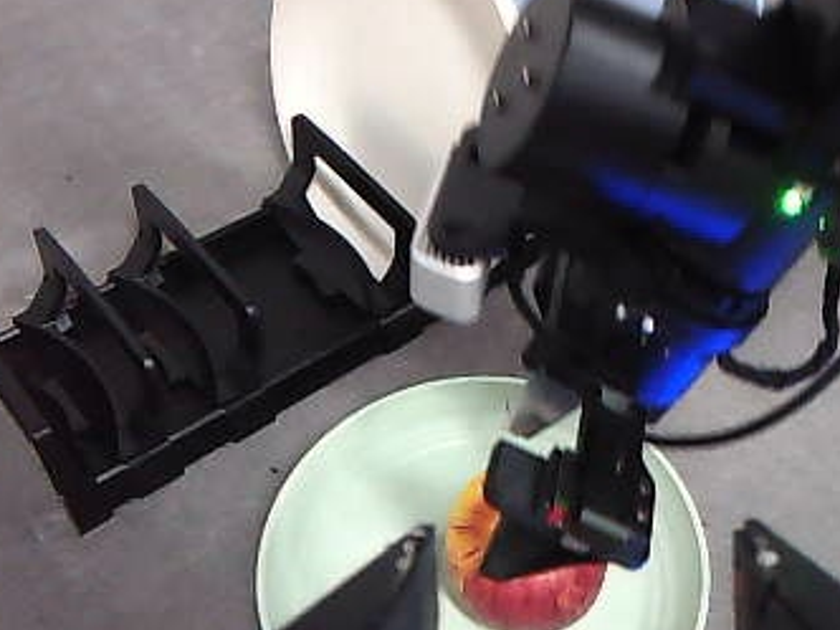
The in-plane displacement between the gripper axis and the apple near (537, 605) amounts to 2 cm left and 20 cm down.
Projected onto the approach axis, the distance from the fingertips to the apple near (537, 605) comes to 29 cm.
